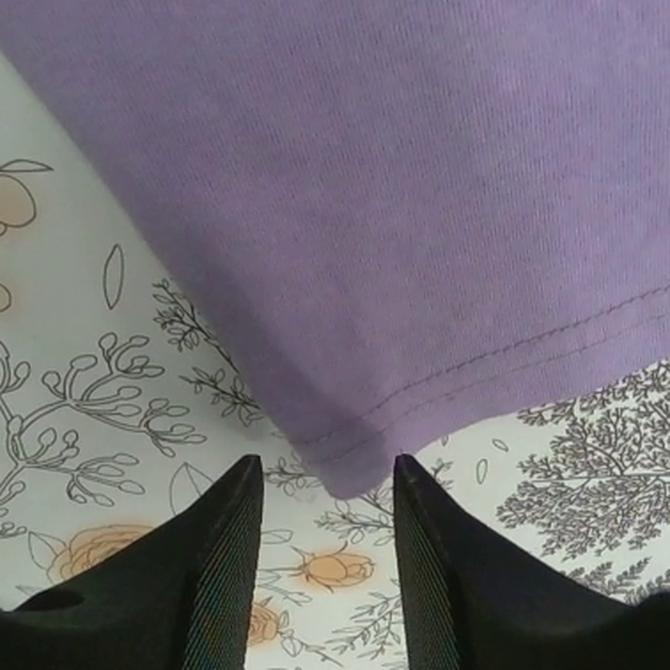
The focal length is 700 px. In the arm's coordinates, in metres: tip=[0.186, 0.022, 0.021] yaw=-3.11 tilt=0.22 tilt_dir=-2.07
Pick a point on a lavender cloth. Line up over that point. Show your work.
Lavender cloth: at (451, 183)
Spot straight below the gripper: (322, 441)
Offset right in the image ≈ 0.025 m
Offset up in the image ≈ 0.057 m
Image right, in the arm's axes = (cos(yaw), sin(yaw)) = (cos(-3.11), sin(-3.11)) = (-1.000, -0.032)
Image up, in the arm's axes = (-sin(yaw), cos(yaw)) = (0.032, -1.000)
Move = offset right · image right + offset up · image up = 0.025 · (-1.000, -0.032) + 0.057 · (0.032, -1.000) = (-0.023, -0.058) m
New position = tip + move = (0.186, 0.022) + (-0.023, -0.058) = (0.163, -0.036) m
Distance to move = √((-0.023)² + (-0.058)²) = 0.062 m
Lined up already (within 0.02 m)? 0.062 ≥ 0.02, so no
